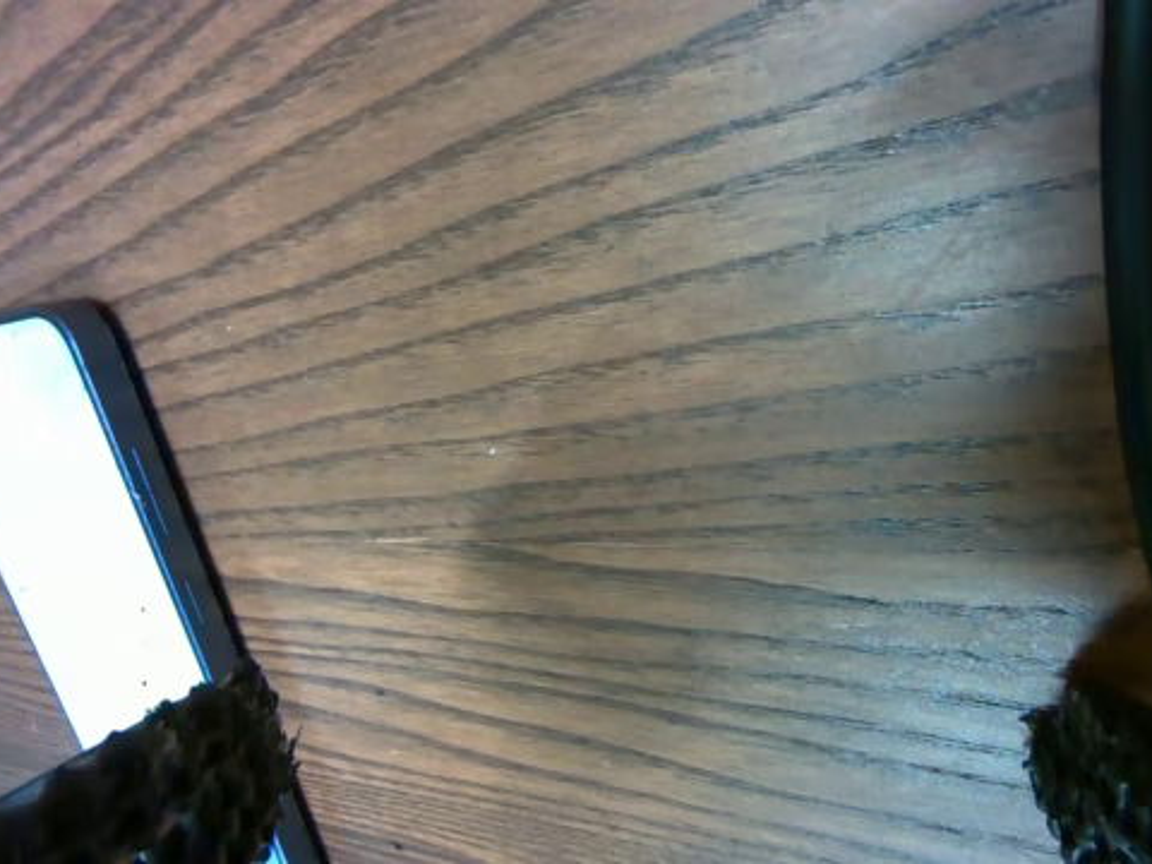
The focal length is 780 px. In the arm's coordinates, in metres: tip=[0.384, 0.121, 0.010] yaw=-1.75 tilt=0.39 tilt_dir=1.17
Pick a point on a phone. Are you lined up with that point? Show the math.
Phone: at (44, 430)
Where the gripper would land: (741, 617)
Gap right in the image ≈ -0.149 m
Gap up in the image ≈ 0.011 m
Image right, in the arm's axes = (cos(yaw), sin(yaw)) = (cos(-1.75), sin(-1.75)) = (-0.178, -0.984)
Image up, in the arm's axes = (-sin(yaw), cos(yaw)) = (0.984, -0.178)
Move = gap right * image right + gap up * image up = -0.149 * (-0.178, -0.984) + 0.011 * (0.984, -0.178) = (0.037, 0.145) m
New position = tip + move = (0.384, 0.121) + (0.037, 0.145) = (0.421, 0.266) m
Distance to move = sqrt(0.037^2 + 0.145^2) = 0.150 m
Lined up (within 0.02 m)? 0.150 >= 0.02, so no
